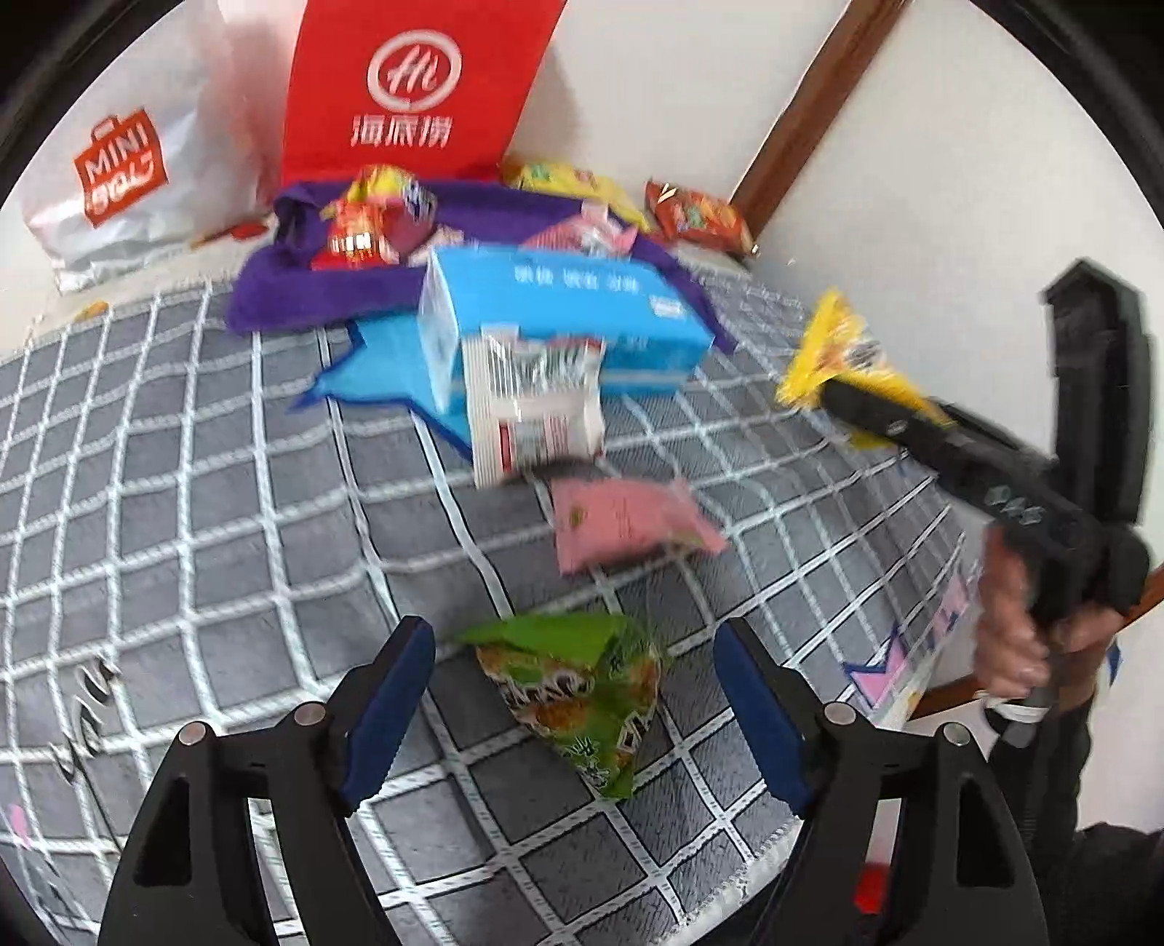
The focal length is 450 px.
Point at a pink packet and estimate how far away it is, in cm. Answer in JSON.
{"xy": [604, 520], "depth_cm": 18.3}
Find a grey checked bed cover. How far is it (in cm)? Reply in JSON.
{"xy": [208, 550], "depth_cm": 13.6}
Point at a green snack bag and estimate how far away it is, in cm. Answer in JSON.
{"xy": [575, 678], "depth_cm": 12.3}
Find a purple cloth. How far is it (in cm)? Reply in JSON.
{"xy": [281, 293], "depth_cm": 19.3}
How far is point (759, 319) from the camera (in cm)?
43.3
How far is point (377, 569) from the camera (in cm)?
15.8
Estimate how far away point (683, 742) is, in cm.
16.1
